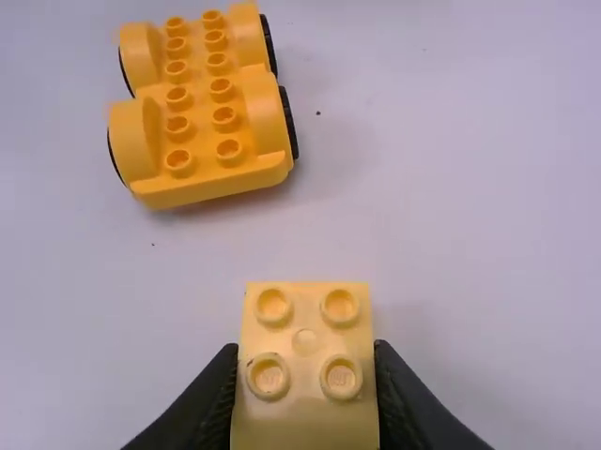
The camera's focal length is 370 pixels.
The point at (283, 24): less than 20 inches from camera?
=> Yes.
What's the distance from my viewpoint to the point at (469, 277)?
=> 4.4 inches.
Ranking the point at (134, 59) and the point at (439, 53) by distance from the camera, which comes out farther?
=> The point at (439, 53).
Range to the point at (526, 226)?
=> 4.7 inches.
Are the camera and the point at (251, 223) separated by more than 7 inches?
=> No.
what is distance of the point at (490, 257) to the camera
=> 4.5 inches.
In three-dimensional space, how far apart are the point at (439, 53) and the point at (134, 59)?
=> 5.2 inches.
